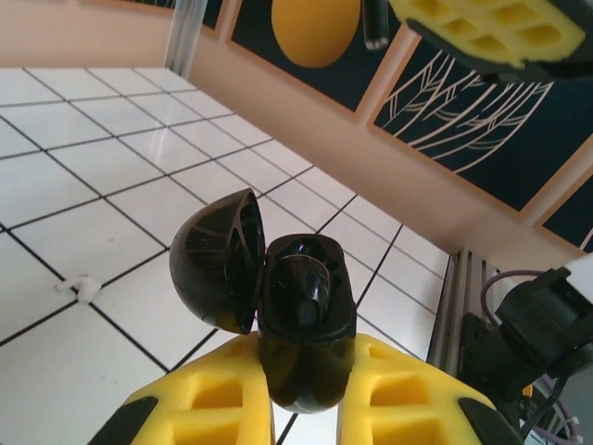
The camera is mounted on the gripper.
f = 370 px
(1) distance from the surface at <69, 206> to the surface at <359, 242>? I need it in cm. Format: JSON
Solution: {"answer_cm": 38.5}
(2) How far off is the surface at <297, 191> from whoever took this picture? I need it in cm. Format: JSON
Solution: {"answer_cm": 60.4}
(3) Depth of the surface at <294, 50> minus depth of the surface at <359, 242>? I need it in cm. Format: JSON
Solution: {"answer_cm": 15.3}
